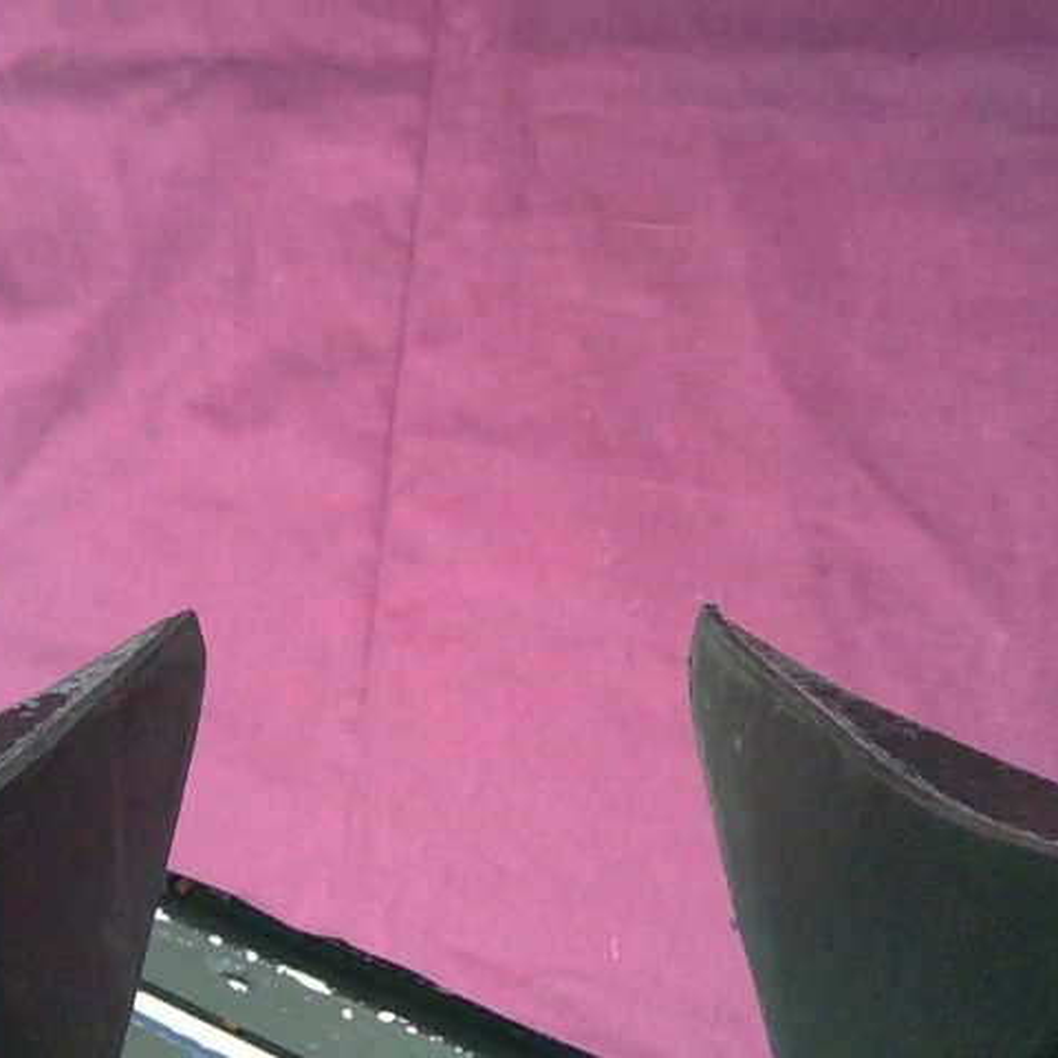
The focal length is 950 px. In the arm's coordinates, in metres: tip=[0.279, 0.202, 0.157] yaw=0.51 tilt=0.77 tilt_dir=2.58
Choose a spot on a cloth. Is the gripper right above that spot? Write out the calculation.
Cloth: at (441, 331)
Going straight down, the gripper lands at: (655, 484)
Error right in the picture ≈ -0.067 m
Error up in the picture ≈ 0.043 m
Picture right, in the arm's axes = (cos(yaw), sin(yaw)) = (cos(0.51), sin(0.51)) = (0.873, 0.488)
Picture up, in the arm's axes = (-sin(yaw), cos(yaw)) = (-0.488, 0.873)
Move = error right × picture right + error up × picture up = -0.067 × (0.873, 0.488) + 0.043 × (-0.488, 0.873) = (-0.079, 0.005) m
Target = tip + move = (0.279, 0.202) + (-0.079, 0.005) = (0.200, 0.207) m
Length of the move = √((-0.079)² + 0.005²) = 0.079 m
Lined up (within 0.02 m)? 0.079 ≥ 0.02, so no
